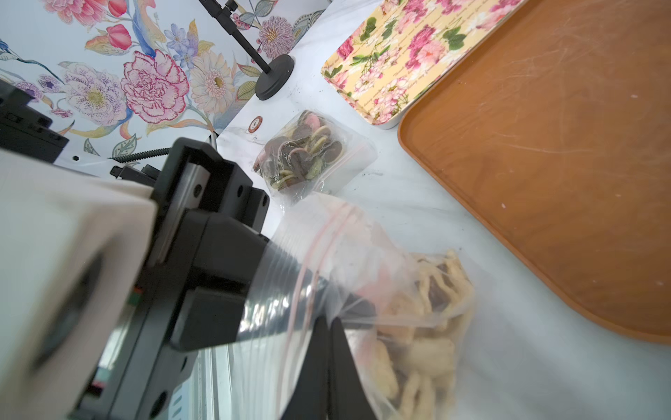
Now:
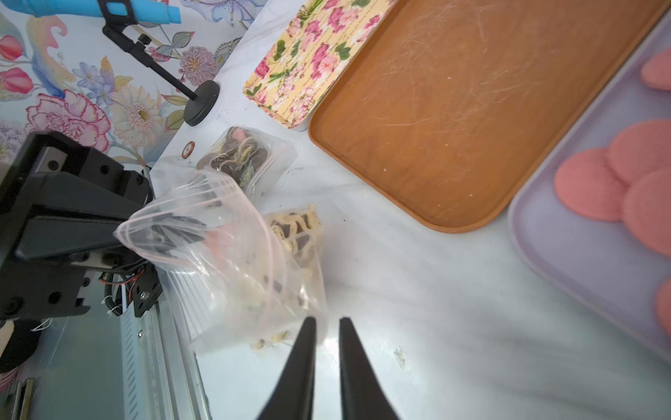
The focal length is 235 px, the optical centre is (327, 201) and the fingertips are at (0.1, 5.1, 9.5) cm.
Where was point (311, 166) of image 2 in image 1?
[394, 175]
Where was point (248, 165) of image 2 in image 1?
[320, 158]
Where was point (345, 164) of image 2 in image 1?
[444, 184]
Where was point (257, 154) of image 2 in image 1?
[331, 148]
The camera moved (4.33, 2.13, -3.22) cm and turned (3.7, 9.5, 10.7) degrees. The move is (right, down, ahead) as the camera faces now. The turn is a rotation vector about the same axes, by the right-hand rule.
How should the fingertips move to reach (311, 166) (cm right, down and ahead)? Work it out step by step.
Match in image 1: (394, 175)
Lens distortion: small
Without the rotation = (394, 175) rotated by (-3.7, -9.5, -10.7) degrees = (349, 183)
Disparity in x = 349 - 311 = 38 px
Pixels from centre = 349 - 327 = 22 px
Depth = (focal length * move right - pixels from centre * move ahead) / disparity = (235 * 4.33 - 22 * (-3.22)) / 38 = (1017.55 - (-70.84)) / 38 = 1088.39 / 38 = 28.6 cm
Right of the camera: about -2.0 cm
Down from the camera: about -3.9 cm
From the fingertips = (right, down, depth) - fingertips = (-2.0, -3.9, 28.6) - (0.1, 5.1, 9.5) = (-2.1, -9.0, 19.1) cm
Is that point where the fingertips would close? no
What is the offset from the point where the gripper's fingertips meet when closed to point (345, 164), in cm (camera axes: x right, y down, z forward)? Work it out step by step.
Match in image 1: (444, 184)
Lens distortion: small
Without the rotation = (444, 184) rotated by (-3.7, -9.5, -10.7) degrees = (395, 183)
Disparity in x = 395 - 345 = 50 px
Pixels from centre = 395 - 327 = 68 px
Depth = (focal length * move right - pixels from centre * move ahead) / disparity = (235 * 4.33 - 68 * (-3.22)) / 50 = (1017.55 - (-218.96)) / 50 = 1236.51 / 50 = 24.7 cm
Right of the camera: about 1.9 cm
Down from the camera: about -3.6 cm
From the fingertips = (right, down, depth) - fingertips = (1.9, -3.6, 24.7) - (0.1, 5.1, 9.5) = (1.8, -8.7, 15.2) cm
Is that point where the fingertips would close? no
